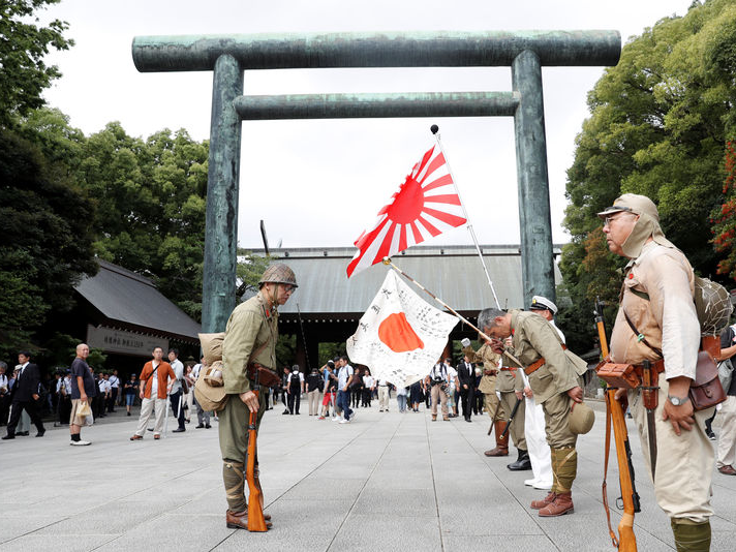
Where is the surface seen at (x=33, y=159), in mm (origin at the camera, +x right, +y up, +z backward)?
(-9506, 3308, -16579)

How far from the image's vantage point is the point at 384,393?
21663mm

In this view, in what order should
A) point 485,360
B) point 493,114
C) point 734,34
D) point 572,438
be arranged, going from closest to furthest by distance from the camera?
point 572,438 → point 493,114 → point 485,360 → point 734,34

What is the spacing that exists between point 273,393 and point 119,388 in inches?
294

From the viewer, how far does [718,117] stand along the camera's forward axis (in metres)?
18.3

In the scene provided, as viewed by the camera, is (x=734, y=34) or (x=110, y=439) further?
(x=734, y=34)

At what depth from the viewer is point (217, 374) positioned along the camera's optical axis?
4089 millimetres

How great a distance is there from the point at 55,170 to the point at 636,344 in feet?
62.6

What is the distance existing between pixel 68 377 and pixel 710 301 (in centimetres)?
1602

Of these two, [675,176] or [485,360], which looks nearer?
[485,360]

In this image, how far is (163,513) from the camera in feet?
14.3

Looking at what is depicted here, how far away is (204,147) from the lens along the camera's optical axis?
30.4m

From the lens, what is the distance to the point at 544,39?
7273 millimetres

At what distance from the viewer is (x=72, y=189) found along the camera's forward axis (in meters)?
17.5

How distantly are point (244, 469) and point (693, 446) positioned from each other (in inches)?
114

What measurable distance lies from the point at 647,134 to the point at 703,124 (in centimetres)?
221

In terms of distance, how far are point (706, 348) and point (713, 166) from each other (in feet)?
60.7

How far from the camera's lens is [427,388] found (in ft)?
77.9

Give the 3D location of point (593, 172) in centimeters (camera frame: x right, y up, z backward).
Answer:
(881, 405, -2213)

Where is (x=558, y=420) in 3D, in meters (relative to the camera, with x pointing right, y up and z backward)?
(1.51, -1.14, -4.50)

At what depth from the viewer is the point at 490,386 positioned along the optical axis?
9106mm

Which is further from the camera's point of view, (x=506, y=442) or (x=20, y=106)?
(x=20, y=106)

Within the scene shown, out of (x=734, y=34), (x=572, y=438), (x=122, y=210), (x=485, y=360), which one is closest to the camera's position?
(x=572, y=438)
